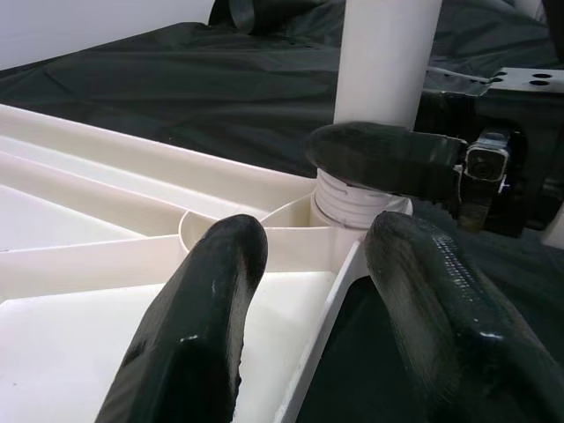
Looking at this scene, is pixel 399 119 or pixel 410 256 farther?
pixel 399 119

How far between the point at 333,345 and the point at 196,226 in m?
0.091

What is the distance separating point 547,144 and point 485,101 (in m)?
0.023

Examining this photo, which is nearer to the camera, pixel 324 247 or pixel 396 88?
pixel 396 88

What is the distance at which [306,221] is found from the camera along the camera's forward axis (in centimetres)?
20.3

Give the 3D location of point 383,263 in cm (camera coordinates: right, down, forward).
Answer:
(2.4, 1.3, 8.8)

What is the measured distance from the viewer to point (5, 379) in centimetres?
16.2

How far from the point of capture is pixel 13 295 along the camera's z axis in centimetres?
20.0

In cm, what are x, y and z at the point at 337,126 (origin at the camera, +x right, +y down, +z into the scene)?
(2.1, -3.5, 14.8)

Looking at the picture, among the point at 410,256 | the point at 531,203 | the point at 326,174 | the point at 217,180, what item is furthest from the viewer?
the point at 217,180

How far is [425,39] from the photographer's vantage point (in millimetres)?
126

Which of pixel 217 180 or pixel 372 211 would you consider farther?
pixel 217 180

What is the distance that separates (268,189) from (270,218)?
0.031 meters

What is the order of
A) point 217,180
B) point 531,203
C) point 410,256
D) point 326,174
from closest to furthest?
point 410,256 → point 531,203 → point 326,174 → point 217,180

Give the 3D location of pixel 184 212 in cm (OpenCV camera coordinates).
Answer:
(-5.7, 0.1, 20.0)

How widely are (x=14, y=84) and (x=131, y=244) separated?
0.495m

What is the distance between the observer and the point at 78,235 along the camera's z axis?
0.224 metres

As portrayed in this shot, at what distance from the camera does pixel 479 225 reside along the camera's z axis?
125 mm

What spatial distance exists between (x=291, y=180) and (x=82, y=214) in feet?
0.483

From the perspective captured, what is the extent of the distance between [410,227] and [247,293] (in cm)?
4.1

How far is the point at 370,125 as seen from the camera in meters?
0.138

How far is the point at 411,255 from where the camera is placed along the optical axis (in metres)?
0.074

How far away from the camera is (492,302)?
6.1cm
